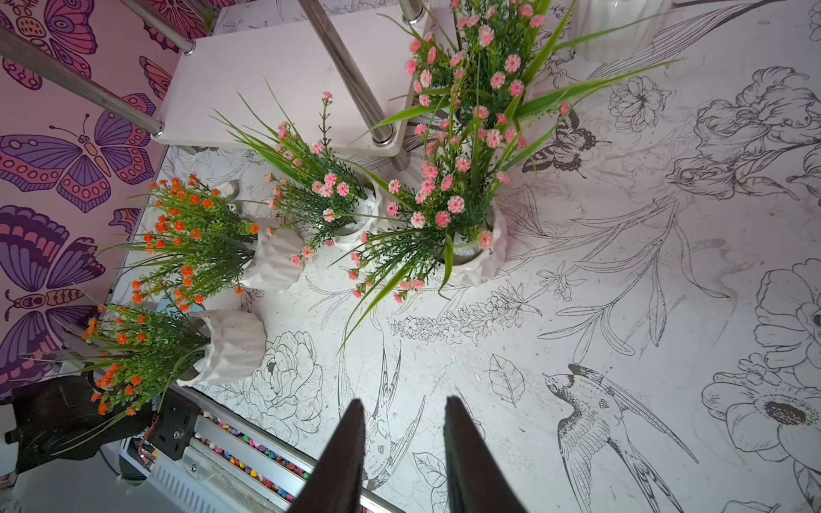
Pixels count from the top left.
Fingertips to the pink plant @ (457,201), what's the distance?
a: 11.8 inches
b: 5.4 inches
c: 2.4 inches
b
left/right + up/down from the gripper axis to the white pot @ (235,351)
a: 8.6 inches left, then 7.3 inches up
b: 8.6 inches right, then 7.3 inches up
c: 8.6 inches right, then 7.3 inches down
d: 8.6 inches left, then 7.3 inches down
d
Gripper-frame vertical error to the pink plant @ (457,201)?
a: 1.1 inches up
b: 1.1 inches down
a
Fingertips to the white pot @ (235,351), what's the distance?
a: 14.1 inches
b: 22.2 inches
a
